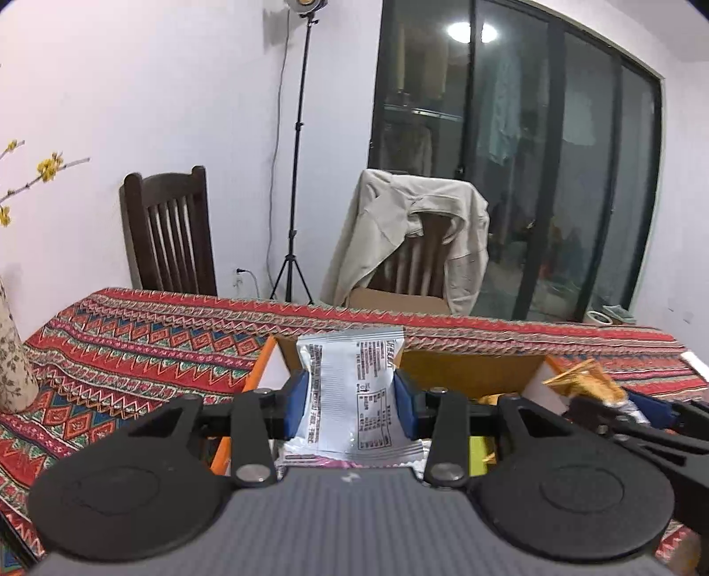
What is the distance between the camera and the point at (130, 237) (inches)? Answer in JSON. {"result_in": 25.4}
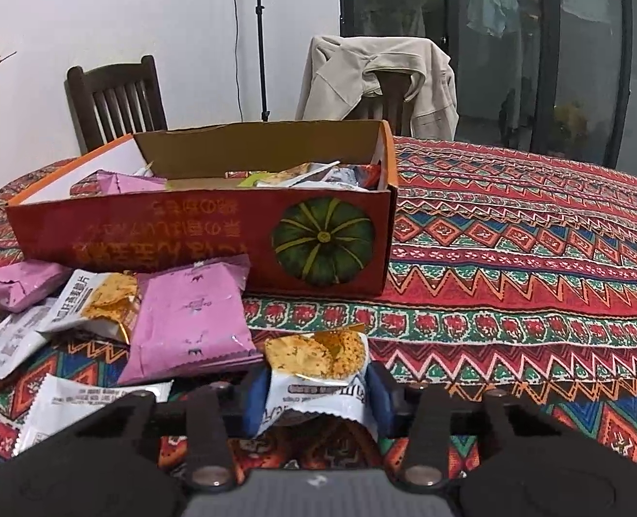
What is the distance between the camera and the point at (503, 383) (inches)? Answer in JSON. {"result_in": 6.2}
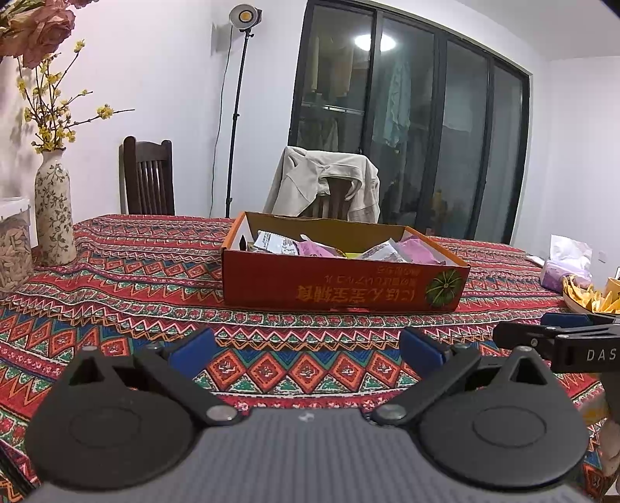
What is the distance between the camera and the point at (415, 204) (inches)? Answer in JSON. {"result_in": 94.9}
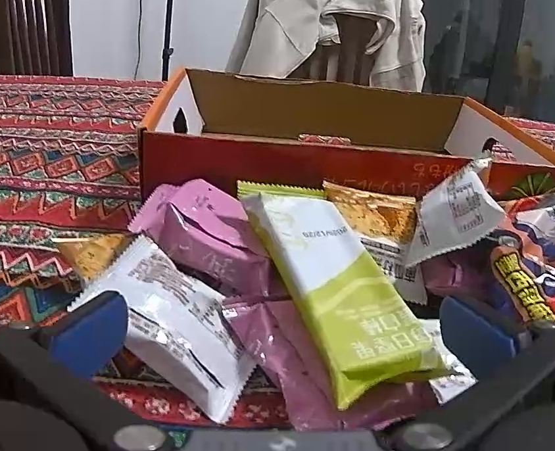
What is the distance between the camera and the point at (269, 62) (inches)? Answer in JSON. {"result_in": 51.2}
